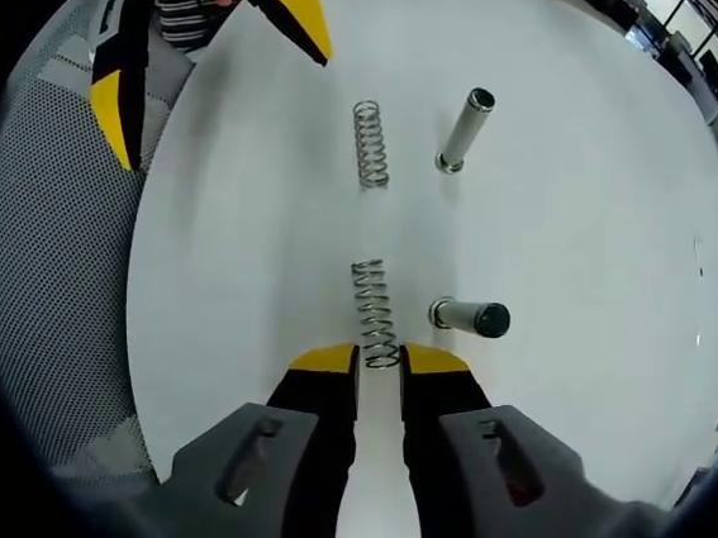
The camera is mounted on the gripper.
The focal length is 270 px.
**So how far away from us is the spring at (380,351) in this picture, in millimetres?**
About 120 mm.

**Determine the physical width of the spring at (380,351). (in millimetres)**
15 mm, roughly.

